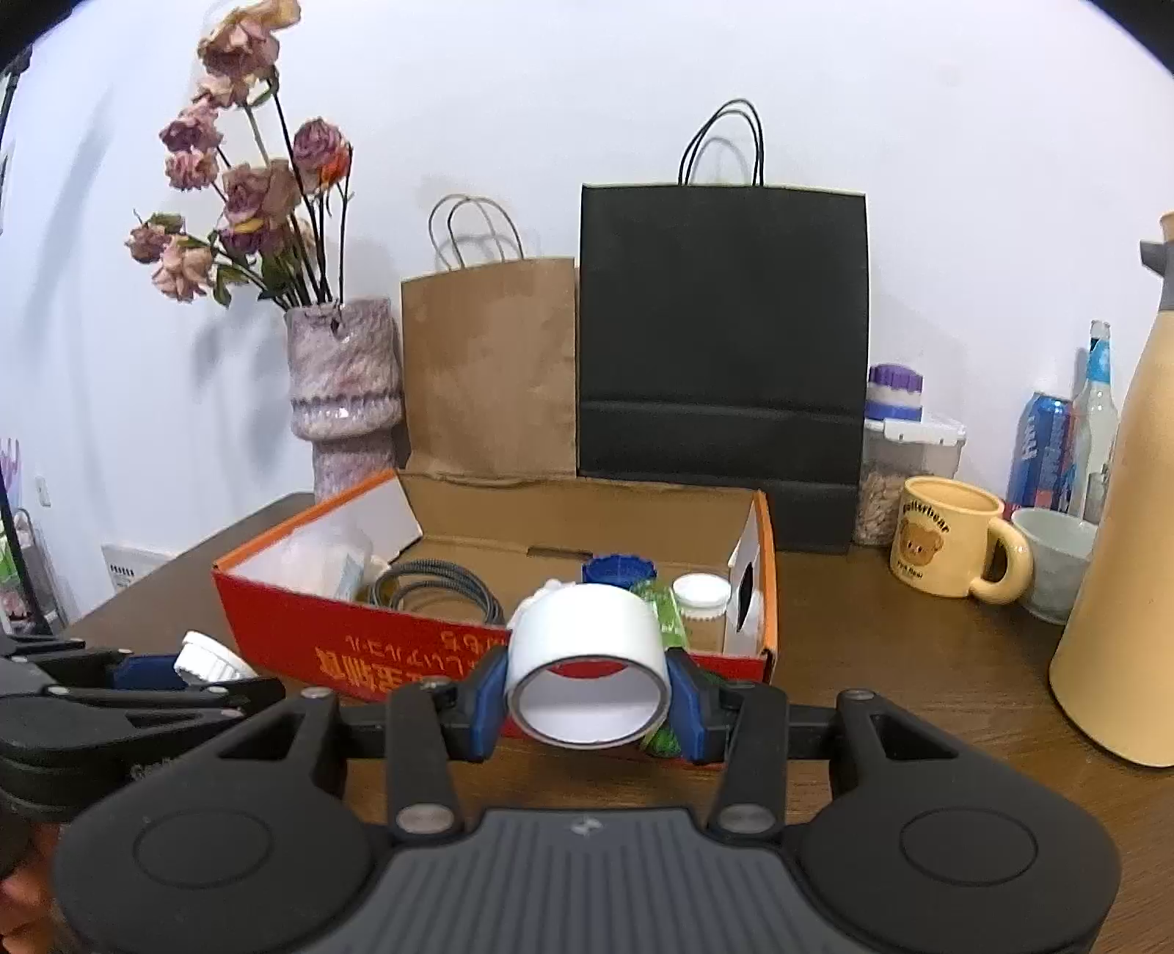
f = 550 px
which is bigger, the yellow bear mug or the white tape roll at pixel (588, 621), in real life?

yellow bear mug

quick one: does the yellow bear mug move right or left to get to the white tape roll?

left

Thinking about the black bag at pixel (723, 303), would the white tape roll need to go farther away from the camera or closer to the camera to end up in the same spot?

farther

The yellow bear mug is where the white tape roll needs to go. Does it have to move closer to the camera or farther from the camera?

farther

